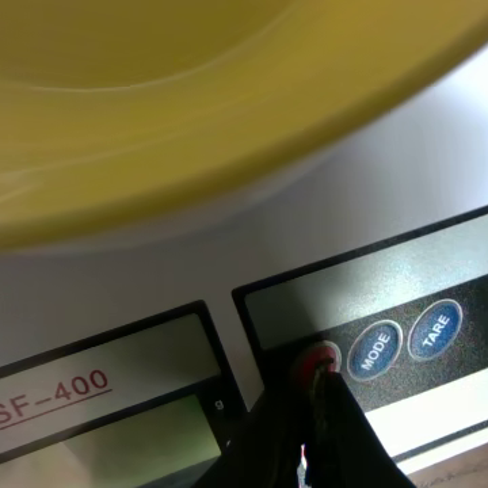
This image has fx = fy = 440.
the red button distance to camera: 9 cm
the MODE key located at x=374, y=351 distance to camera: 10 cm
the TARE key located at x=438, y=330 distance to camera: 10 cm
